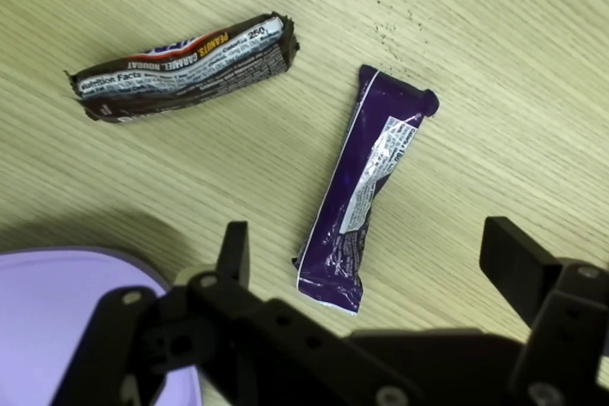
Estimate the actual length of the brown-wrapped bar. (in centimetres) Return JSON. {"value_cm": 12.1}
Estimate the distance between the camera and the lilac plate. (in centimetres) Return JSON. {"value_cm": 29.8}
Give me the direct distance from the lilac plate at <19, 317> to the brown-wrapped bar at <185, 68>. (in centimetres) Return JSON. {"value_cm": 21.1}
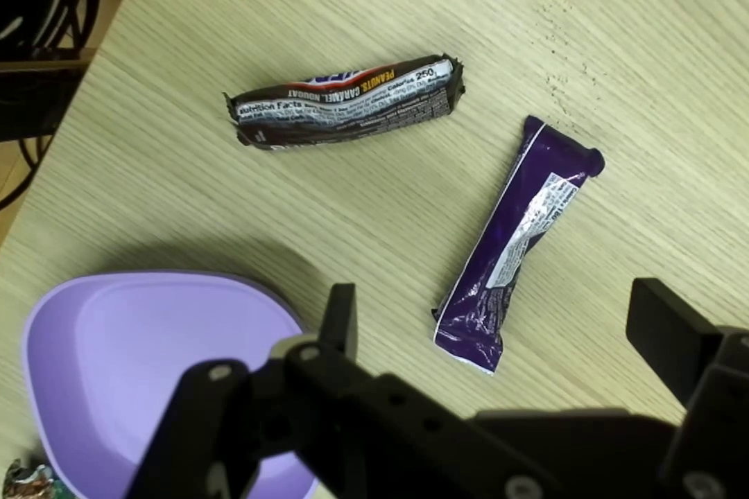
Estimate the distance between the camera and the purple-wrapped bar at <504, 257>. (in centimetres) Return JSON. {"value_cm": 27.6}
Give me the direct distance from the purple-wrapped bar at <504, 257> to the shallow purple plate at <150, 361>. (in centimetres) Return JSON. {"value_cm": 24.4}
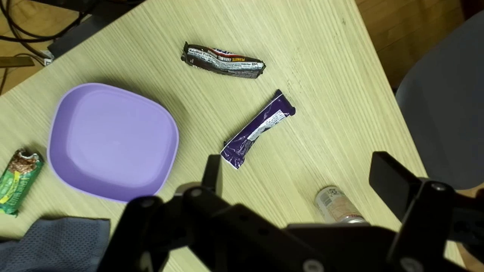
Estimate the distance between the camera and the dark brown candy bar at <223, 61>. (in centimetres) Return JSON. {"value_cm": 41.7}
Give me the direct distance from the dark brown candy bar at <223, 61> to the purple-wrapped bar at <258, 129>. (in centimetres) Return JSON. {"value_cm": 11.9}
